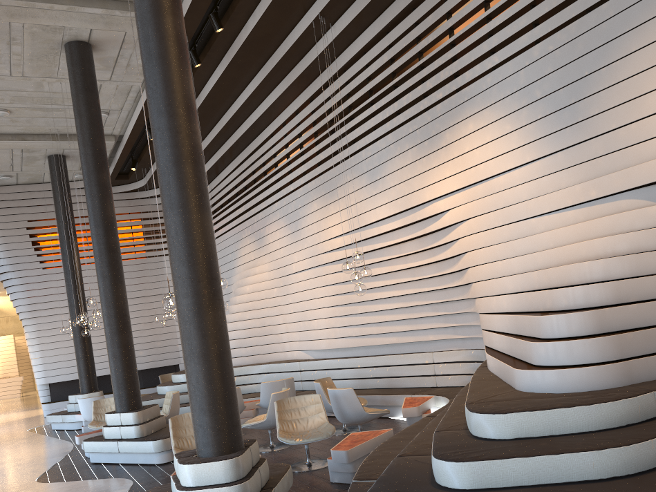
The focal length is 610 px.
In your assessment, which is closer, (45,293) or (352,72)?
(352,72)

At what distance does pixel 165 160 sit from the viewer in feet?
15.6

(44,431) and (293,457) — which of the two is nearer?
(293,457)

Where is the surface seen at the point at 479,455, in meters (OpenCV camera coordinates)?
(0.88, 1.21, 3.42)

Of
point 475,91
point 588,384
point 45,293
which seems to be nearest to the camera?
point 588,384

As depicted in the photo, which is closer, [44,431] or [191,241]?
[191,241]

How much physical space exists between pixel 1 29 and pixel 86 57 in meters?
1.09

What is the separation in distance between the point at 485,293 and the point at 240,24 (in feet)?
17.4

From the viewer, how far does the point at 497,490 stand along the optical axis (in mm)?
3301

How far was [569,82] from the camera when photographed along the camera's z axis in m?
5.71

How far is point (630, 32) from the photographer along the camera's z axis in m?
5.18

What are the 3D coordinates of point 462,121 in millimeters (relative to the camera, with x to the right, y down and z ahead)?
(1492, -1375, 7009)

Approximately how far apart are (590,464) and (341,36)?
6.91m

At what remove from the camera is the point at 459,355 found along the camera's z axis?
8599 mm

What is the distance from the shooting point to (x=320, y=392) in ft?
27.3

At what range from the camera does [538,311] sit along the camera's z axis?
5381mm

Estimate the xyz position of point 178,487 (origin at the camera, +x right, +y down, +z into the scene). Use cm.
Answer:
(-113, 182, 441)

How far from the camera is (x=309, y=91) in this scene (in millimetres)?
10260

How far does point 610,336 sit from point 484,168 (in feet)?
9.80

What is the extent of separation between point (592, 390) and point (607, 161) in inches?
89.6

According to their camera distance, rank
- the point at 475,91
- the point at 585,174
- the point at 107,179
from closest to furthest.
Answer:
the point at 585,174 → the point at 475,91 → the point at 107,179

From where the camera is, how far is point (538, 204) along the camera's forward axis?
6044 mm

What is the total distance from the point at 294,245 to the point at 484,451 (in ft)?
26.0
